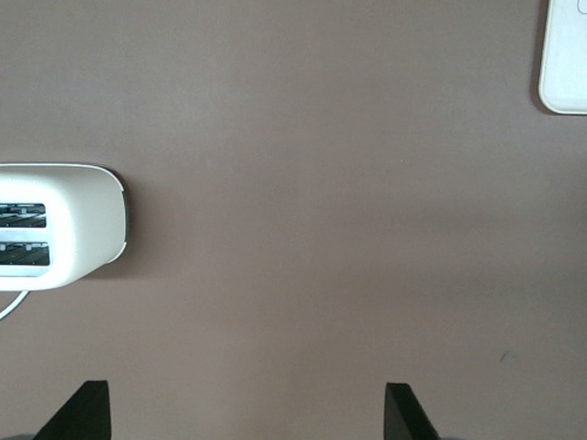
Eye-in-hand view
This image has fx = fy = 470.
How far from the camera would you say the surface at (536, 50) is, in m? 0.606
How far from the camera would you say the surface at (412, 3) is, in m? 0.597
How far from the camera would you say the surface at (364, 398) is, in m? 0.683
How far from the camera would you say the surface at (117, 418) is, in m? 0.691
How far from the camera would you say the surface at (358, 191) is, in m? 0.635
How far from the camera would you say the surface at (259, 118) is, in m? 0.620
